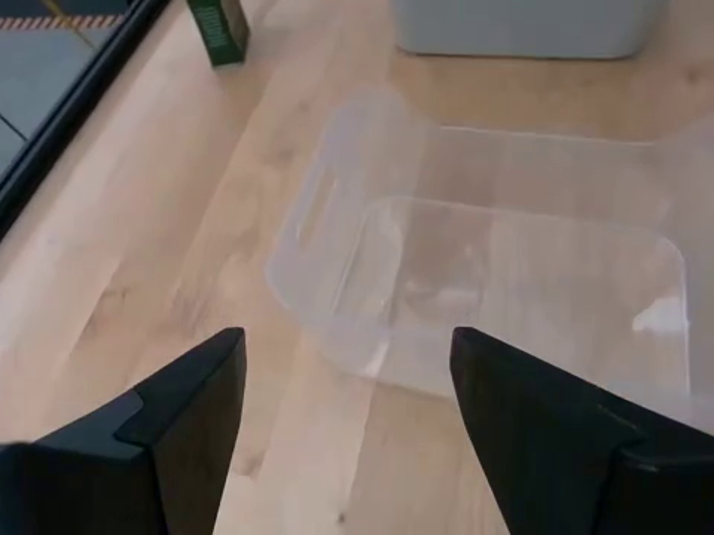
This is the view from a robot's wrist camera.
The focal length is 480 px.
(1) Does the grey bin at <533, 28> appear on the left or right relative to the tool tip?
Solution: Right
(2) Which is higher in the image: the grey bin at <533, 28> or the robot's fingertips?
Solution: The grey bin at <533, 28>
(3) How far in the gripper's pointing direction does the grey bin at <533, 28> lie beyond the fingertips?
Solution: 27.7 centimetres
